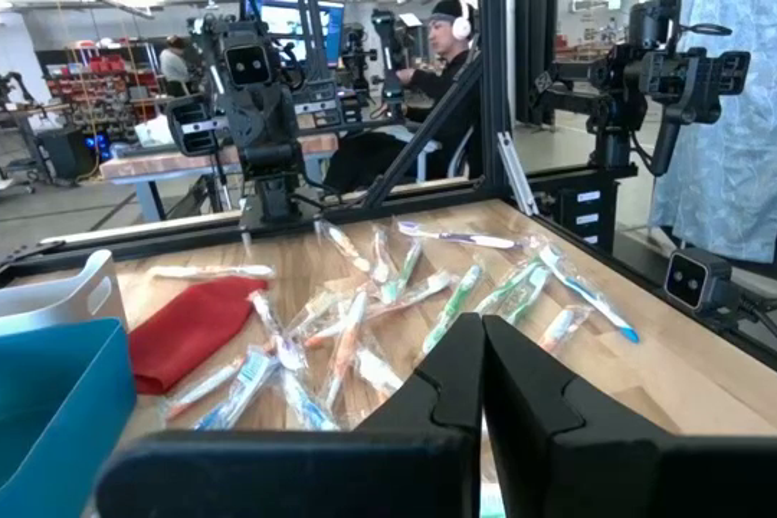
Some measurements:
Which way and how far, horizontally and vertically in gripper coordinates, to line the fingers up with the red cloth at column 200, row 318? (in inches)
left 10 inches; down 6 inches
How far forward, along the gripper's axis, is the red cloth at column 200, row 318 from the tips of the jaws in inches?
13 inches
